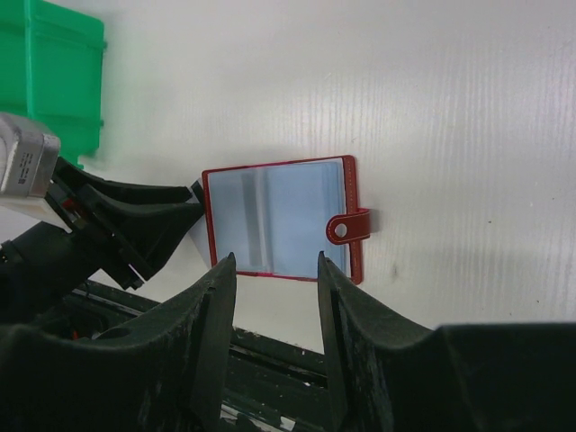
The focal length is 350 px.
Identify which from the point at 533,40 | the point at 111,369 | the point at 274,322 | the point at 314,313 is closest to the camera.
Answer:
the point at 111,369

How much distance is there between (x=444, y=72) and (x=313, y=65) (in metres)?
0.099

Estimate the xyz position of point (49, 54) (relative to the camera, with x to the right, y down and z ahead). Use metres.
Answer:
(-0.247, -0.168, 0.358)

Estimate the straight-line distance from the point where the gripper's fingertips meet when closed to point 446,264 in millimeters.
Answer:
156

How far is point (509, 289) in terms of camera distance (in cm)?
23.2

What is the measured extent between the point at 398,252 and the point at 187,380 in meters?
0.218

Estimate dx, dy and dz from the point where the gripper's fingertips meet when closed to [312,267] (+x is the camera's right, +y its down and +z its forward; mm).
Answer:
(25, 22, 150)

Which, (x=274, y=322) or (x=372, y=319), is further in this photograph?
(x=274, y=322)

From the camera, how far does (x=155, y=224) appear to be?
30.5 centimetres

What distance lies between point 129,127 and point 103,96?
0.060 m

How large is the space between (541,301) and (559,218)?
54 mm

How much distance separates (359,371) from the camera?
5.9 centimetres

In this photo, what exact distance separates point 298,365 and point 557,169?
0.258 metres

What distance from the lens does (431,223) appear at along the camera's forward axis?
25.2cm

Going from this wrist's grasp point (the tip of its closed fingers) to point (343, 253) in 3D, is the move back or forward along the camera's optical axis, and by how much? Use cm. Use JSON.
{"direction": "forward", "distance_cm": 13.4}

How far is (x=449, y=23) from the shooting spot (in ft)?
0.751

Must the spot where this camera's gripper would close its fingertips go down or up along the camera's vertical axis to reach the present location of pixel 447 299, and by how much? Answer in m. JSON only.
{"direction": "down", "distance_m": 0.039}

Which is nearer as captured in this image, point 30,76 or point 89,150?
point 30,76

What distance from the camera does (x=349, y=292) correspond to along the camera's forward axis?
0.335 feet

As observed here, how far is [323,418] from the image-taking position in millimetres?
326

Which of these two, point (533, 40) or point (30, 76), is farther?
point (30, 76)

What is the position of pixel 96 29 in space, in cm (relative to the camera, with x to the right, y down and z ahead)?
(-21.9, -21.3, 39.4)

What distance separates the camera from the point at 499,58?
218 millimetres

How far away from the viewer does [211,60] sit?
33.1 cm

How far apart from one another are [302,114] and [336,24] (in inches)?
2.79

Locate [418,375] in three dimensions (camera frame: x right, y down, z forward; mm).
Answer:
(15, 18, 41)

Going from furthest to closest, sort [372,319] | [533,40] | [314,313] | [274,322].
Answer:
[274,322] → [314,313] → [533,40] → [372,319]
